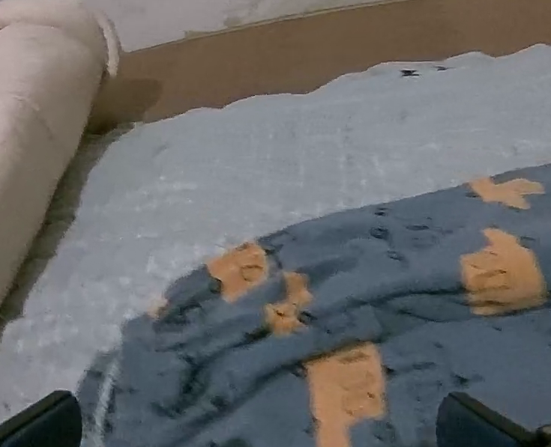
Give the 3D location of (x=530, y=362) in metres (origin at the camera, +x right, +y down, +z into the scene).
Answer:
(0.128, 0.067, 0.252)

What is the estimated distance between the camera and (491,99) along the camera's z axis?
0.537 meters

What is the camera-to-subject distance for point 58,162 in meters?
0.588

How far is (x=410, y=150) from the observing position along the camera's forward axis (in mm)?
494

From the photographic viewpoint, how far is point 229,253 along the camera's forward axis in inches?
15.99

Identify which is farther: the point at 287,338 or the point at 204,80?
the point at 204,80

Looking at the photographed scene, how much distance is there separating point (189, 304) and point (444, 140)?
0.281m

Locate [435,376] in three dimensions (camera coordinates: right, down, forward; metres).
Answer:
(0.080, 0.075, 0.263)

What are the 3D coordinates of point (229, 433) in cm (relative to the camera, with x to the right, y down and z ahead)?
(-2.3, 10.4, 26.3)

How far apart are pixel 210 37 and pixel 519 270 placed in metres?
1.265

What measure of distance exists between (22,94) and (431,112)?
43.6cm

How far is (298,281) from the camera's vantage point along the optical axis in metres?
0.350

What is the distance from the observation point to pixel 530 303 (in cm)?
27.6

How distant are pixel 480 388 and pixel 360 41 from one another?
0.889 m

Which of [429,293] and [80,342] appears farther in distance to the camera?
[80,342]

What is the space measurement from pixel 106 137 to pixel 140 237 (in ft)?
1.251

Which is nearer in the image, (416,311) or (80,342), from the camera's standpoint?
(416,311)

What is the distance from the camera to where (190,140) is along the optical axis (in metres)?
0.628

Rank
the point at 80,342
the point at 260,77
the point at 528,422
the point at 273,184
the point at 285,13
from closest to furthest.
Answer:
the point at 528,422 → the point at 80,342 → the point at 273,184 → the point at 260,77 → the point at 285,13

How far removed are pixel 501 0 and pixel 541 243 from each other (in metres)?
1.034

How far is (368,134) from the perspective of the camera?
1.767 feet

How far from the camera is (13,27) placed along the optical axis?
2.410 ft

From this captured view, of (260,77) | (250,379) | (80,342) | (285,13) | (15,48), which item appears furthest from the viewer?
(285,13)
